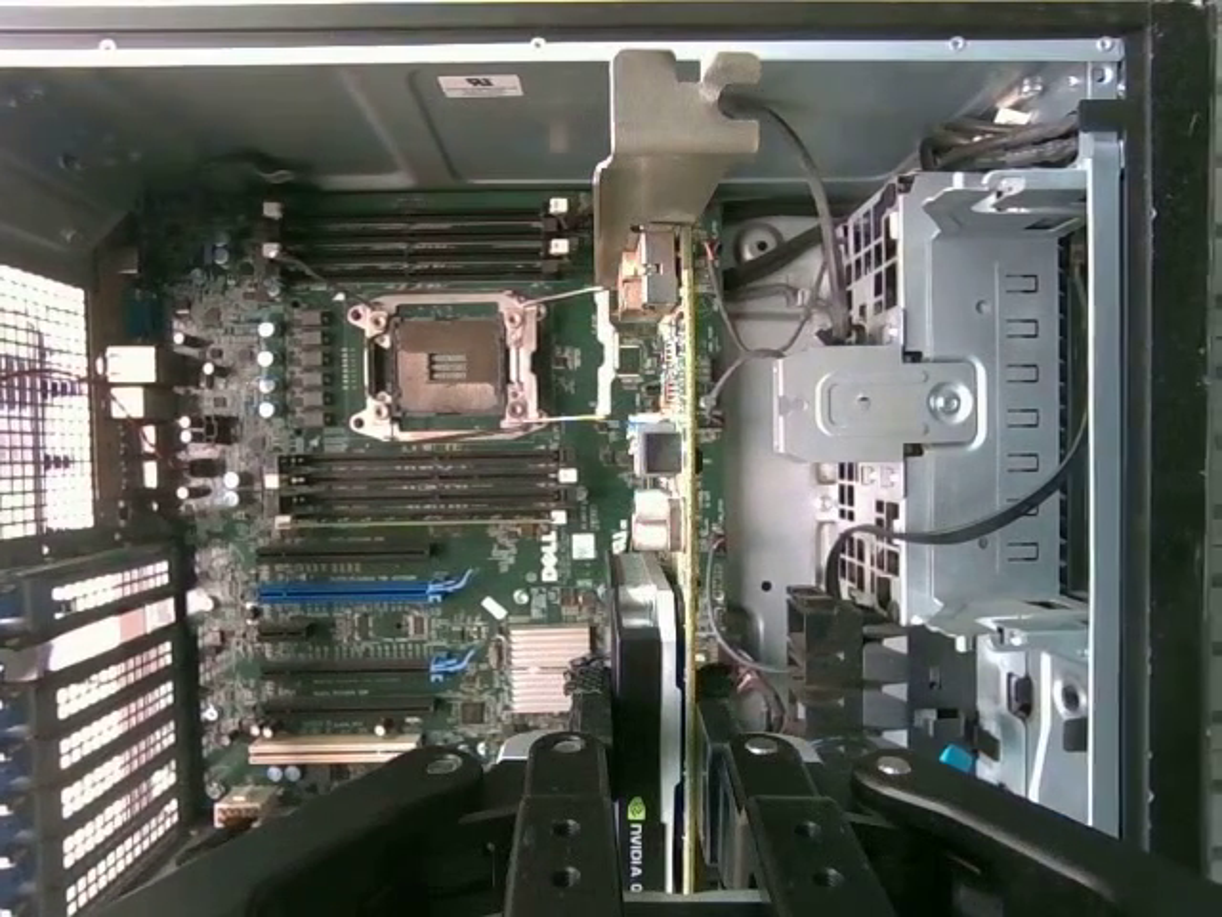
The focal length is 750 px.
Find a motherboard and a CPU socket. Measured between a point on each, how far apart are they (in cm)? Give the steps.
Motherboard: at (430, 430), depth ≈ 39.1 cm
CPU socket: at (447, 354), depth ≈ 39.0 cm
Offset across the image ≈ 4.1 cm
Depth offset = 39.1 − 39.0 = 0.1 cm
Total distance = √(offset across the image² + depth offset²) = √(4.1² + 0.1²) = 4.1 cm
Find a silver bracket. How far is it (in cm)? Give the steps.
Pixel: (846, 402)
Edge pixels: (774, 404), (976, 404)
Size in pixels = 976 − 774 = 202 px
Actual size ≈ 8.7 cm
Distance from the camera = focal length × actual size / size in pixels = 750 × 8.7 / 202 = 32.3 cm
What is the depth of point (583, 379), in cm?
39.4
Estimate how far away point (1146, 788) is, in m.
0.25
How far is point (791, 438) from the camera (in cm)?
31.7
